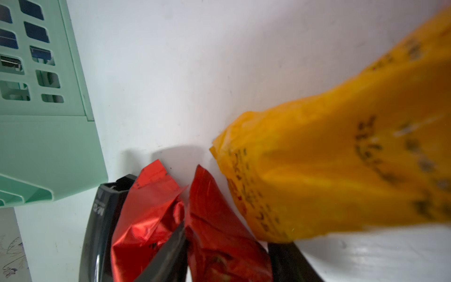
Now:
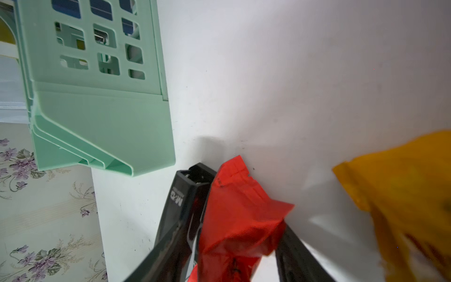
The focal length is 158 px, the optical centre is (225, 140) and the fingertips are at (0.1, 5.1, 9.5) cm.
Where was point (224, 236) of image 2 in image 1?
[131, 226]
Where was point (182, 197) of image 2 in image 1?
[104, 207]
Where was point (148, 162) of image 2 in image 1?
[73, 183]
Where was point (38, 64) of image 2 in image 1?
out of view
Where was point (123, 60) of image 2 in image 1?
[33, 85]
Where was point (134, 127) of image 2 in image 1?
[53, 150]
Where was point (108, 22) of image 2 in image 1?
[12, 50]
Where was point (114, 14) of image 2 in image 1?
[20, 42]
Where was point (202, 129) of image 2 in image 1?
[127, 142]
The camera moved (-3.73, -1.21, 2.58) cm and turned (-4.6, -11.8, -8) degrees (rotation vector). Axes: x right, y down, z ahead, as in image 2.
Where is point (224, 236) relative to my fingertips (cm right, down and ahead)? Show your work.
Same point in image 1: (131, 226)
Lens distortion: small
Corrected for the turn = (131, 226) rotated by (4.6, 11.8, 8) degrees = (165, 193)
Disparity in x = 165 - 224 = -59 px
Pixels from centre = 165 - 225 = -60 px
Depth = (focal length * move right - pixels from centre * move ahead) / disparity = (158 * (-3.73) - (-60) * 2.58) / (-59) = (-589.34 - (-154.8)) / (-59) = -434.54 / (-59) = 7.4 cm
Right of the camera ≈ -0.1 cm
Down from the camera ≈ 4.2 cm
From the fingertips = (right, down, depth) - fingertips = (-0.1, 4.2, 7.4) - (0.1, 5.1, 9.5) = (-0.2, -0.9, -2.1) cm
Would the fingertips close on that exact spot? maybe
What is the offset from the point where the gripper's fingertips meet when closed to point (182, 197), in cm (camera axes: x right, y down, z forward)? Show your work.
Same point in image 1: (104, 207)
Lens distortion: small
Corrected for the turn = (104, 207) rotated by (4.6, 11.8, 8) degrees = (145, 173)
Disparity in x = 145 - 182 = -37 px
Pixels from centre = 145 - 225 = -80 px
Depth = (focal length * move right - pixels from centre * move ahead) / disparity = (158 * (-3.73) - (-80) * 2.58) / (-37) = (-589.34 - (-206.4)) / (-37) = -382.94 / (-37) = 10.3 cm
Right of the camera ≈ -2.8 cm
Down from the camera ≈ 3.5 cm
From the fingertips = (right, down, depth) - fingertips = (-2.8, 3.5, 10.3) - (0.1, 5.1, 9.5) = (-2.9, -1.6, 0.8) cm
Would the fingertips close on that exact spot? maybe
